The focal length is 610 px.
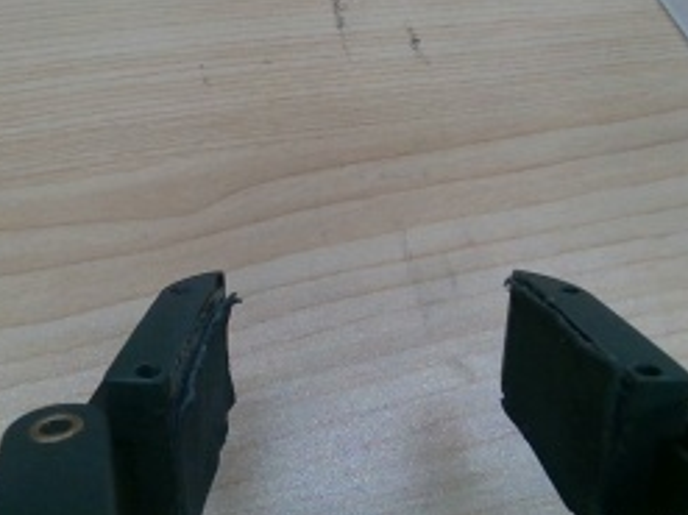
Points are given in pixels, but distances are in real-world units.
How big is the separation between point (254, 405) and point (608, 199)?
4.14 inches

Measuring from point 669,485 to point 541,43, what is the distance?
0.502 ft

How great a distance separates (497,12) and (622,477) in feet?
0.537

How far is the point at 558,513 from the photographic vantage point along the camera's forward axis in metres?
0.120

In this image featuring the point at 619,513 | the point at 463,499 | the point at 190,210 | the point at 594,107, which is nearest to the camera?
the point at 619,513

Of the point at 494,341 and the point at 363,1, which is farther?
the point at 363,1

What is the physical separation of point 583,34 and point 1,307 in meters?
0.184

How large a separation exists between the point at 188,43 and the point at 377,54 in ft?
0.190

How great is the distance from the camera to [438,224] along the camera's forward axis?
0.155m

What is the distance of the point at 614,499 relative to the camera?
75 millimetres

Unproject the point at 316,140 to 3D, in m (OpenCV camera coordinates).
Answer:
(-0.008, -0.032, 0.167)

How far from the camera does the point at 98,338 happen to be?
0.133 meters

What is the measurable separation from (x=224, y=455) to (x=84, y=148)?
9.3 cm

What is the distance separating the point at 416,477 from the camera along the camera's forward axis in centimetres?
12.2

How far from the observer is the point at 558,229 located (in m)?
0.156

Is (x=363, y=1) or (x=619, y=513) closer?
(x=619, y=513)

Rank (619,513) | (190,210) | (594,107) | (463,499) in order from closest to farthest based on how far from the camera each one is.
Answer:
(619,513) → (463,499) → (190,210) → (594,107)

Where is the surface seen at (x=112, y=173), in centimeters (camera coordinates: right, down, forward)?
(-6.2, -2.2, 15.8)

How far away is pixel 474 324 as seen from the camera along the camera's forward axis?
0.141 metres

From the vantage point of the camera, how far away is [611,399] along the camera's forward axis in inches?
2.87

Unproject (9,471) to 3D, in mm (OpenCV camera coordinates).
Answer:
(-33, 21, 56)

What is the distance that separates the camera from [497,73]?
18.4 centimetres

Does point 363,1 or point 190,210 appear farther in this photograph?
point 363,1
